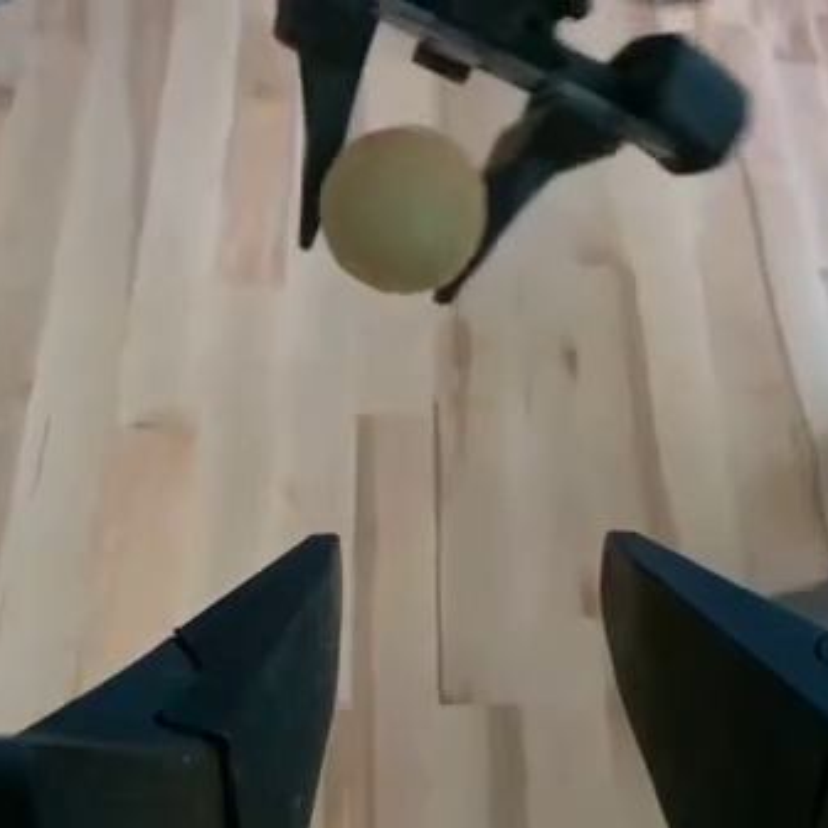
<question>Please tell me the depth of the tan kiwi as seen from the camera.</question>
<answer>23.2 centimetres</answer>
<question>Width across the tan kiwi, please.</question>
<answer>4.9 centimetres</answer>
